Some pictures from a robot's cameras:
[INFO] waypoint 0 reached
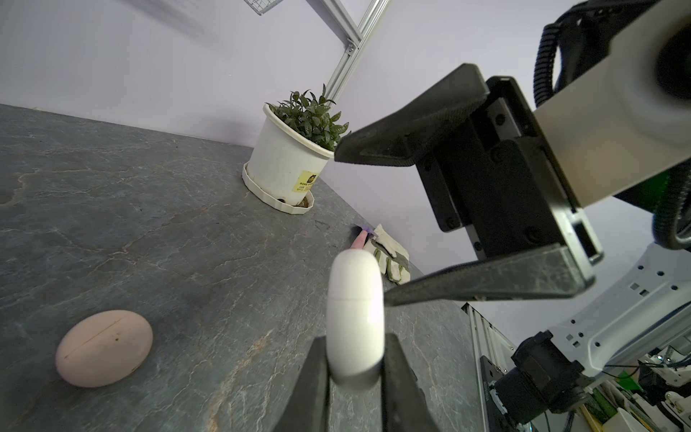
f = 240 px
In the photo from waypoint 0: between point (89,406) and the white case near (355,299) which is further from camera That's point (89,406).
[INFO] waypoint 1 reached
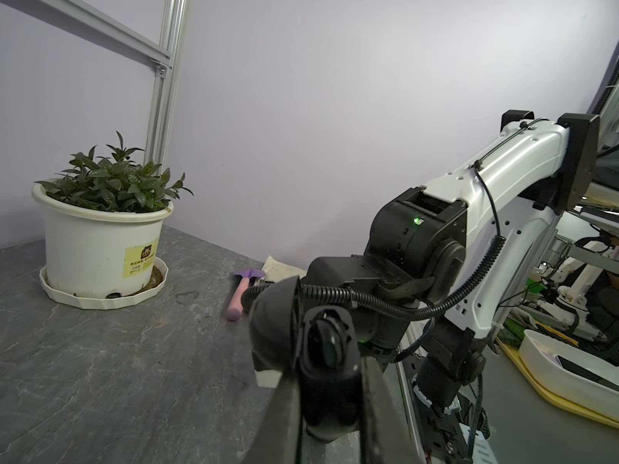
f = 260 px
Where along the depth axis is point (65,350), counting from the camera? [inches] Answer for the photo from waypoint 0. Roughly 6.2 inches from the viewpoint.
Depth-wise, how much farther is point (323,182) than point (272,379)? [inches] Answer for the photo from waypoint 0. Point (323,182) is farther by 21.6 inches.
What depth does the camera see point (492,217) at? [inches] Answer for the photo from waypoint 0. Maybe 4.6 inches.
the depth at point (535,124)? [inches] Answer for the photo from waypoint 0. Depth: 4.4 inches.
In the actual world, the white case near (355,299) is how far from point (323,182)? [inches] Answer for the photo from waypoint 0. They're about 28.3 inches apart.
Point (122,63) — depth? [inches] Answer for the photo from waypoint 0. Maybe 15.1 inches.
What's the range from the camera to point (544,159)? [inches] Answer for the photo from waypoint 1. 10.0 inches or so.
